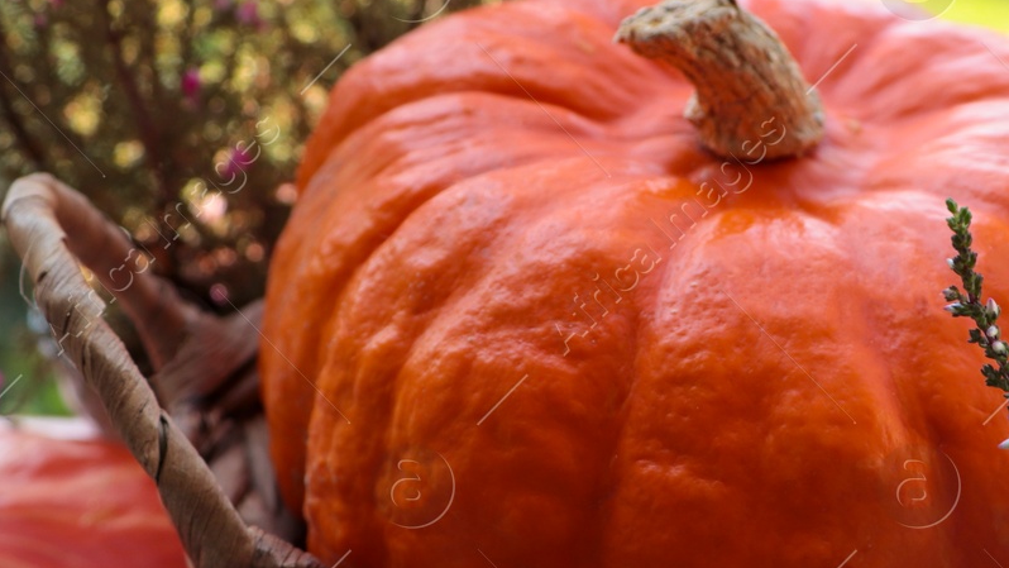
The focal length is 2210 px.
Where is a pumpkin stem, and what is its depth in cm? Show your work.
Pixel: (731, 74)
Edges: (660, 3), (806, 152)
Apparent size = sqrt((806 - 660)**2 + (152 - 3)**2) = 209 px
Real size ~ 3.9 cm
Distance = focal length * real size / apparent size = 2210 * 3.9 / 209 = 41.2 cm
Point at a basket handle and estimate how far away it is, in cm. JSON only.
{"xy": [138, 411], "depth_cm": 37.5}
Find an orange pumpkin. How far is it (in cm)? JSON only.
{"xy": [739, 357], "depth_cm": 37.9}
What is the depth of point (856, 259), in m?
0.400
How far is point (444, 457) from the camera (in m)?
0.383
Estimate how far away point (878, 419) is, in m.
0.373
